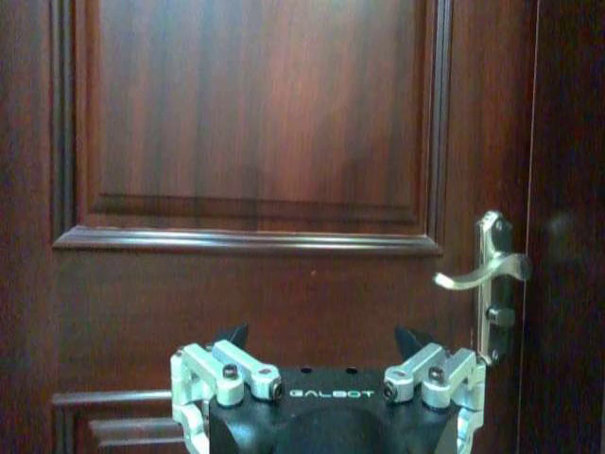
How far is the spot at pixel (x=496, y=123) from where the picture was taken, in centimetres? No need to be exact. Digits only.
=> 40
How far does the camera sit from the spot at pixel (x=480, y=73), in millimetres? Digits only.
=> 395
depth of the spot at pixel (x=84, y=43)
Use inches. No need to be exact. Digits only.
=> 13
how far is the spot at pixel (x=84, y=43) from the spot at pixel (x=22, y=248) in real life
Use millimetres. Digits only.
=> 180
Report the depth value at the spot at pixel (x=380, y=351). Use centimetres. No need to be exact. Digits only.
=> 39
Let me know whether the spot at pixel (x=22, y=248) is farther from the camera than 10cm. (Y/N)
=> Y
